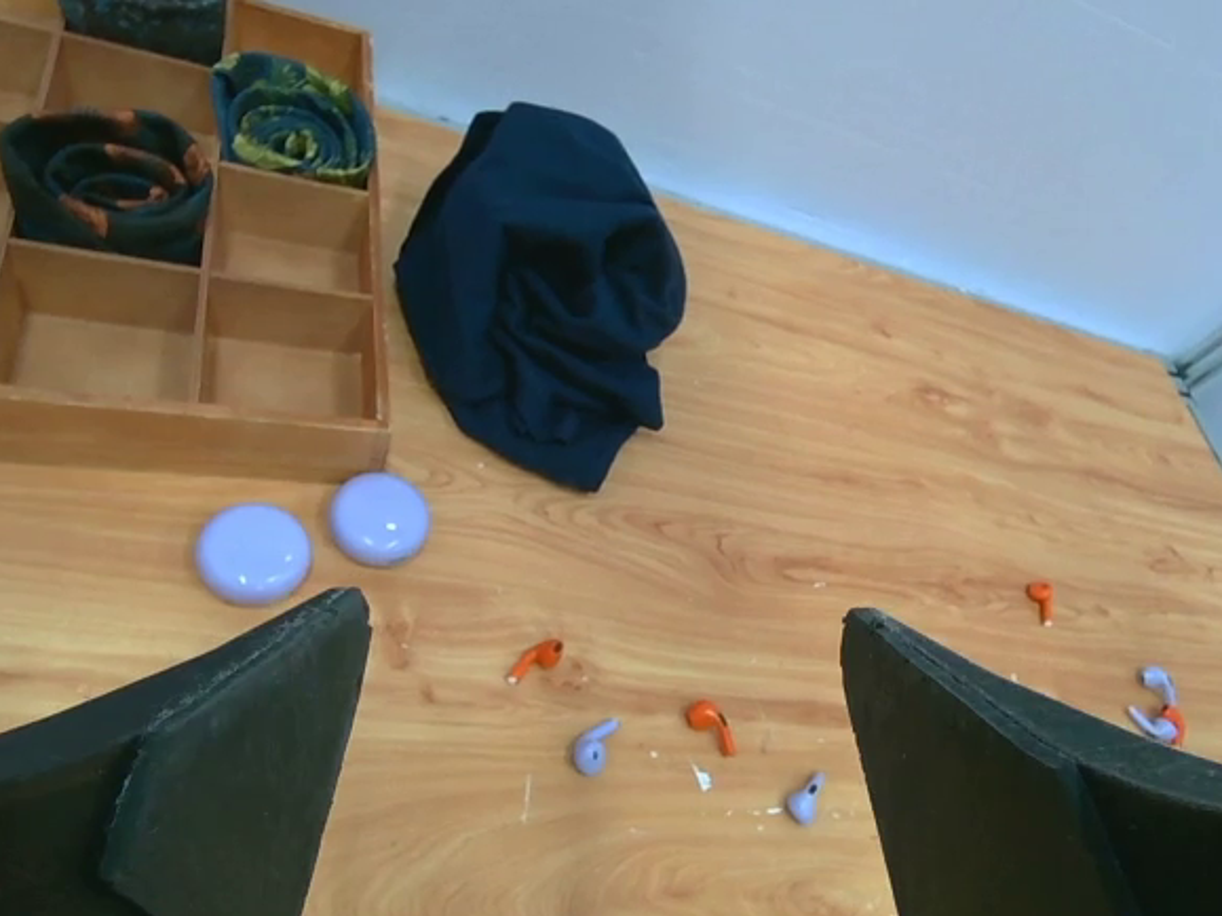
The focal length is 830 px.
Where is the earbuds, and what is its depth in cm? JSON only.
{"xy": [537, 661], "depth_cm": 41.7}
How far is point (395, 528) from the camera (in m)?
0.406
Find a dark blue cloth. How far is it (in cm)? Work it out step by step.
Pixel: (541, 285)
Endpoints: (478, 441), (624, 149)
Size in pixels = sqrt((624 - 478)**2 + (441 - 149)**2) = 326 px
Physical size ~ 18.8 cm
Depth = focal length * physical size / size in pixels = 830 * 18.8 / 326 = 47.9 cm
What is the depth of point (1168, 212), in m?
0.764
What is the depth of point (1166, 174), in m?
0.728
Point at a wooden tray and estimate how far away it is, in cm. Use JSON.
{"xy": [148, 429], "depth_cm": 36.7}
